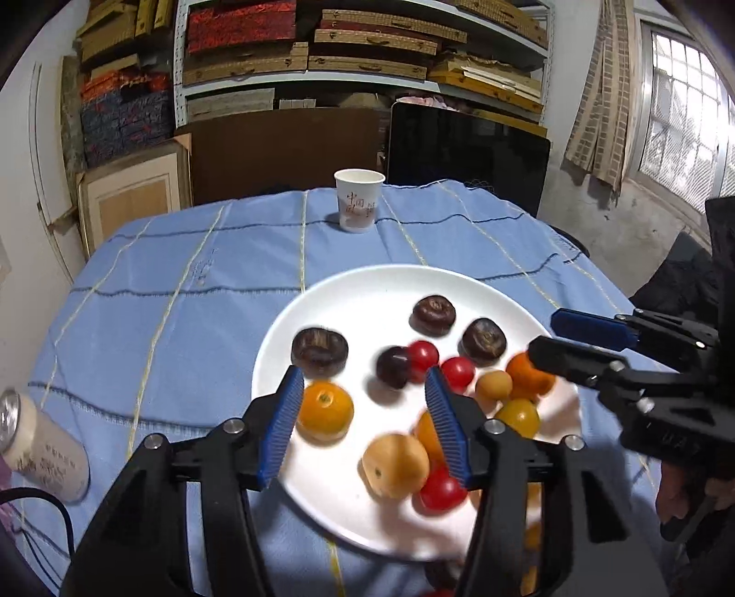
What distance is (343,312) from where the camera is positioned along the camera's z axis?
25.2 centimetres

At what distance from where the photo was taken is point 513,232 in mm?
463

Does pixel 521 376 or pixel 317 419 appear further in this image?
pixel 521 376

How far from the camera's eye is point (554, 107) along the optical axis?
108.5 cm

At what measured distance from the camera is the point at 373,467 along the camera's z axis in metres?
0.14

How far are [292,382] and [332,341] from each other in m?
0.10

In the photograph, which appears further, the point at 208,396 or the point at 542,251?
the point at 542,251

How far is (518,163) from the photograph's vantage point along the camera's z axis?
1234mm

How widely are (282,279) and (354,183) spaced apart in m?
0.16

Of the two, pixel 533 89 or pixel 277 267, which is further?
pixel 533 89

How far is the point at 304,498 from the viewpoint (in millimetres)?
119

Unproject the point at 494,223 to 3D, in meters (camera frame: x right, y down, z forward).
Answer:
(0.251, -0.151, 0.483)

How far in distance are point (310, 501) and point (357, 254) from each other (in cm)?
30.1

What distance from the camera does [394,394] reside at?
208mm

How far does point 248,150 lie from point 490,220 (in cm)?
99.6

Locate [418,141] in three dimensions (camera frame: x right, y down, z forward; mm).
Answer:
(239, -702, 1072)

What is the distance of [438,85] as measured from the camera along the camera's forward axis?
1.01 meters

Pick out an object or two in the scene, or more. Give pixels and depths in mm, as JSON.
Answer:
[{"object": "orange round fruit", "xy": [325, 410], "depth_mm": 154}, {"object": "small dark purple plum", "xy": [394, 368], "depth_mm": 196}, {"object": "desk", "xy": [184, 285], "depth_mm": 293}, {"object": "round white ceramic plate", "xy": [331, 294], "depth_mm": 250}]
